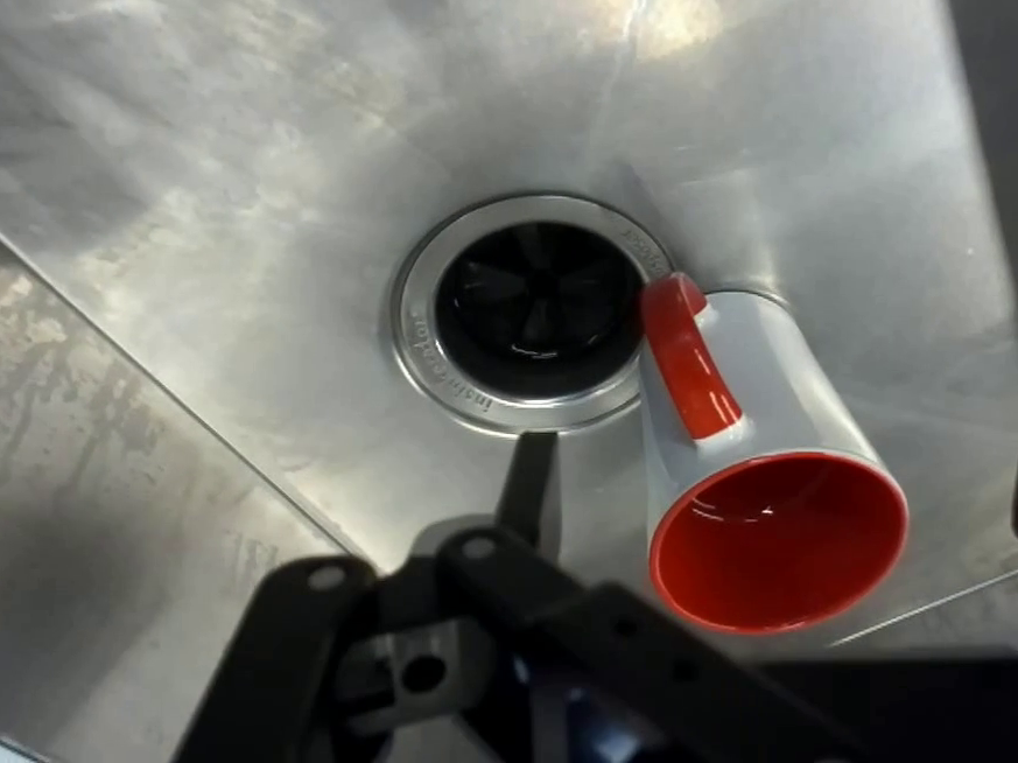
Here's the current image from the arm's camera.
I need the width of the mug. Use metres. Leave out the unit.
0.075

What is the true length of the mug, not its size in pixels? Use metres. Leave out the unit.
0.126

Determine whether the red handle or the drain near (x=515, y=300) is closer to the camera.
red handle

